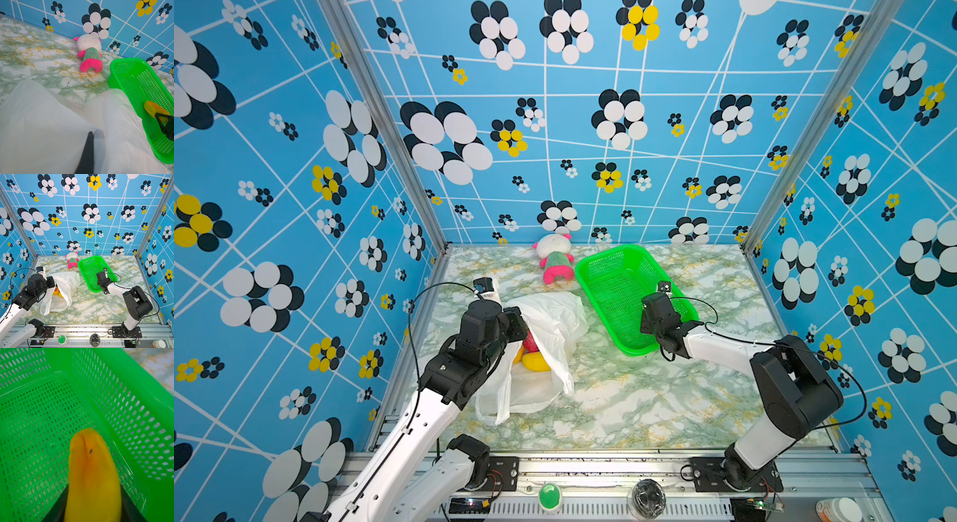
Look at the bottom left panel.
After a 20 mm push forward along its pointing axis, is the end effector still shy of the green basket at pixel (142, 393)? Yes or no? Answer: yes
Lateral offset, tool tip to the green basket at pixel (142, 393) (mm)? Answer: 49 mm right
